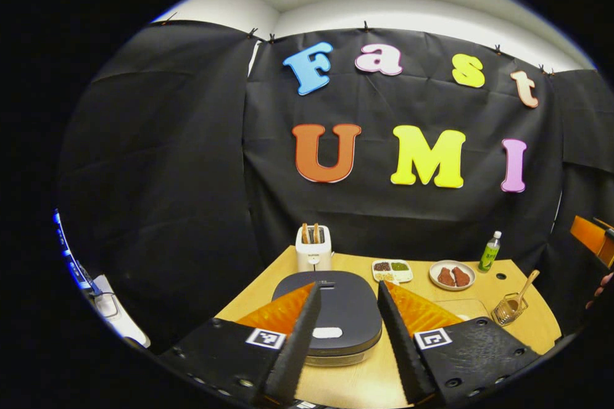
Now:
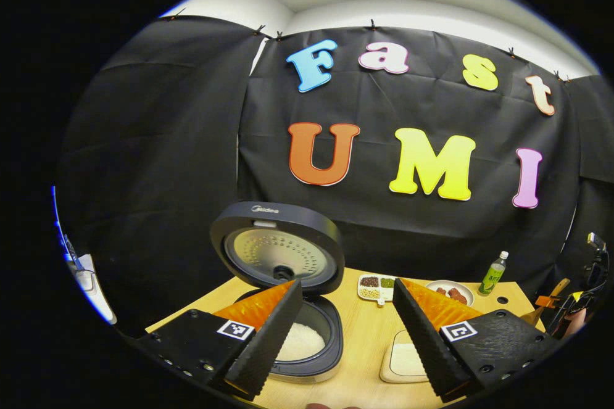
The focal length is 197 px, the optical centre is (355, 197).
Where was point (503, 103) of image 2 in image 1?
[489, 98]
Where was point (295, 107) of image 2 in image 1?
[296, 110]
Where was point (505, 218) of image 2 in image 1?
[496, 201]
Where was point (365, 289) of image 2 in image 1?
[379, 273]
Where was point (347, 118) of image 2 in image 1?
[348, 119]
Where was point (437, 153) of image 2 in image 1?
[431, 147]
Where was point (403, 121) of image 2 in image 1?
[399, 119]
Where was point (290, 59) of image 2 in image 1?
[286, 62]
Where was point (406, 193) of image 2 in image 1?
[406, 184]
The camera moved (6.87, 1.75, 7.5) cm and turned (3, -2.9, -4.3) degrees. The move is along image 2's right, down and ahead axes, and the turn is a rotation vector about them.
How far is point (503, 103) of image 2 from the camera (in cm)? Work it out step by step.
Match in image 1: (489, 98)
Lens distortion: too large to triangulate
Estimated depth ≈ 59.4 cm
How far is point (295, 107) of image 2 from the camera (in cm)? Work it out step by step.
Match in image 1: (296, 110)
Lens distortion: too large to triangulate
Estimated depth ≈ 77.2 cm
